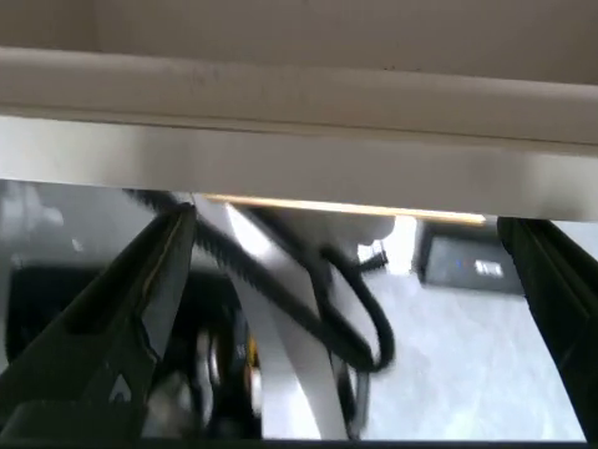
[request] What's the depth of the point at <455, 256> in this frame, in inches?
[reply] Estimated at 27.3 in.
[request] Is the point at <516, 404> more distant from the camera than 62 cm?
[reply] yes
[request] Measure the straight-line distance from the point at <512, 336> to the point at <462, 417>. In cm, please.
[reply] Roughly 21.4 cm in a straight line.
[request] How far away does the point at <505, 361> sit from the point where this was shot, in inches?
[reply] The depth is 30.4 in.
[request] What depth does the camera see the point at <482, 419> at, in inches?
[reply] Maybe 32.5 in.
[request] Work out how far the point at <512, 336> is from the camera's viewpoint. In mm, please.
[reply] 753 mm or so.
